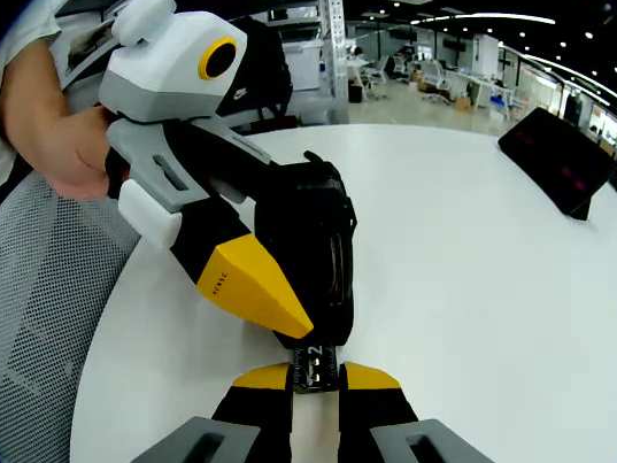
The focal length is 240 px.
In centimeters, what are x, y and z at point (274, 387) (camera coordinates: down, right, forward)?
(5.8, -1.4, 7.7)

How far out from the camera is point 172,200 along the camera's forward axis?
0.086 metres

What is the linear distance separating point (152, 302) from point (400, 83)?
18.667 feet

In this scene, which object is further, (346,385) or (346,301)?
(346,301)

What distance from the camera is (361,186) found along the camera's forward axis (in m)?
0.266

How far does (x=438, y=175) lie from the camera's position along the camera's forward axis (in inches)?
10.74

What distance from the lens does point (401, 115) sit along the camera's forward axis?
9.118 feet

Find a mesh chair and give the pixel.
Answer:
(15,331)

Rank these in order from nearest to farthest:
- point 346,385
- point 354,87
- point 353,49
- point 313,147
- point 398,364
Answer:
point 346,385 < point 398,364 < point 313,147 < point 354,87 < point 353,49

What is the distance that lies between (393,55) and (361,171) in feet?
19.304

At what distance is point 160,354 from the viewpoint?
0.139 metres

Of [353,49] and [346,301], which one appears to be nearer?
[346,301]

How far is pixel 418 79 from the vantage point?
3.881 meters

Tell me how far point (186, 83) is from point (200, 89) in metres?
0.015

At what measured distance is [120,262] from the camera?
0.221 m

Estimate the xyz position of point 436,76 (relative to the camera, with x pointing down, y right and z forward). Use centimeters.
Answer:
(-311.7, 247.0, 361.2)

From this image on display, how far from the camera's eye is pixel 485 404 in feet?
0.291

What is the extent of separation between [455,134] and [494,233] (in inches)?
11.76
